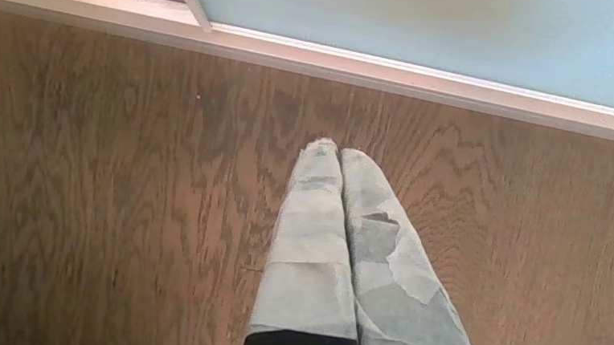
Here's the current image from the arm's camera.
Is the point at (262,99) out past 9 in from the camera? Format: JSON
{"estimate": true}
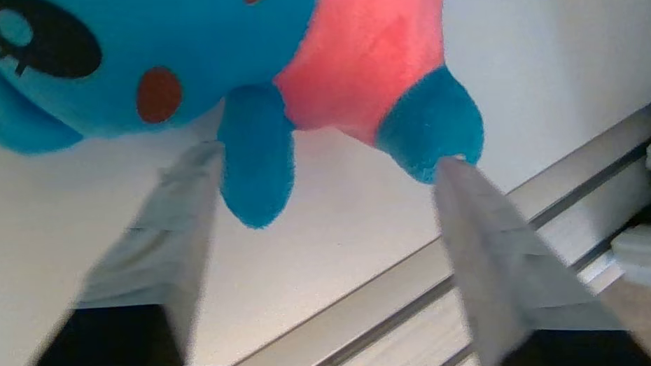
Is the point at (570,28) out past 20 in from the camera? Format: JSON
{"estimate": false}
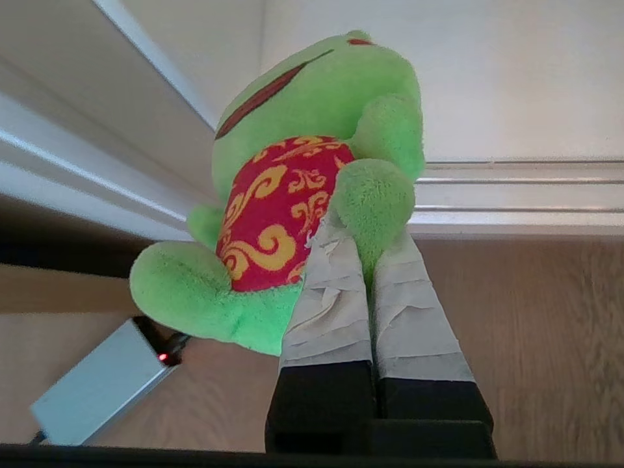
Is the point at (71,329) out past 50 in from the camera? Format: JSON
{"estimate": false}
